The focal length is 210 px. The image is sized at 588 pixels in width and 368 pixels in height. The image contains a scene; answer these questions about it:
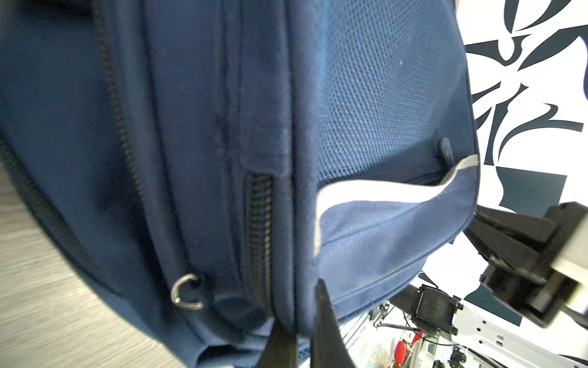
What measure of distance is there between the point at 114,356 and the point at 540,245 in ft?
1.045

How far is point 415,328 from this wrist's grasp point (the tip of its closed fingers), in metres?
0.553

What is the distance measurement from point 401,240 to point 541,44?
77.6 centimetres

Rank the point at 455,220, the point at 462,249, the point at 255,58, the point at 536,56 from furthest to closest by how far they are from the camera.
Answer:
the point at 462,249 > the point at 536,56 > the point at 455,220 > the point at 255,58

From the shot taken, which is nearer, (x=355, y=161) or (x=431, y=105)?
(x=355, y=161)

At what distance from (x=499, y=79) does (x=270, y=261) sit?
83.6 centimetres

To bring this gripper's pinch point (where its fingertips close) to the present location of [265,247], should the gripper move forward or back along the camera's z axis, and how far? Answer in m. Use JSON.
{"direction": "back", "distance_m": 0.028}

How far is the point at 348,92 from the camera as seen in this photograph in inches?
2.90

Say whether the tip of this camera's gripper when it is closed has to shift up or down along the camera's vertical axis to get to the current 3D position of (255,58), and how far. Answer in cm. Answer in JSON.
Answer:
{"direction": "up", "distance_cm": 7.8}

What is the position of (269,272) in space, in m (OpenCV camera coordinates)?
(-0.009, 0.029, 0.068)

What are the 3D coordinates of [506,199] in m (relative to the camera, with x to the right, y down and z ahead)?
(0.612, 0.060, 0.603)

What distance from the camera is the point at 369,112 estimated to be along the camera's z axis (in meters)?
0.085

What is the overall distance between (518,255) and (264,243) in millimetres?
227

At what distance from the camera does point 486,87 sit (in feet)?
1.997

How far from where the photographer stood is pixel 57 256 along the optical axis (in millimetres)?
103

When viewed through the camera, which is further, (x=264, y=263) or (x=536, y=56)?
(x=536, y=56)

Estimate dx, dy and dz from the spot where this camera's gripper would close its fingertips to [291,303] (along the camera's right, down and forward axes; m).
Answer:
(-0.002, -0.013, -0.027)

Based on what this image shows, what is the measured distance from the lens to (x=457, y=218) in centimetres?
16.3

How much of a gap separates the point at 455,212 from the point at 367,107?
13.3 cm

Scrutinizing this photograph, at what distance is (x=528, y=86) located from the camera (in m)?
0.551

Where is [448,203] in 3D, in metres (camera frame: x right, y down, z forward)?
(0.113, 0.018, 0.156)

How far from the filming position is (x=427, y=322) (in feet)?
1.441

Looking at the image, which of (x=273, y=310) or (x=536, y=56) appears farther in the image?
(x=536, y=56)

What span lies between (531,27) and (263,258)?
0.875 meters

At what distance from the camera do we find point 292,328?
6.7 centimetres

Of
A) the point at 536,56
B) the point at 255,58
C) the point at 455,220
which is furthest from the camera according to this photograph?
the point at 536,56

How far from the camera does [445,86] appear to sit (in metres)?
0.138
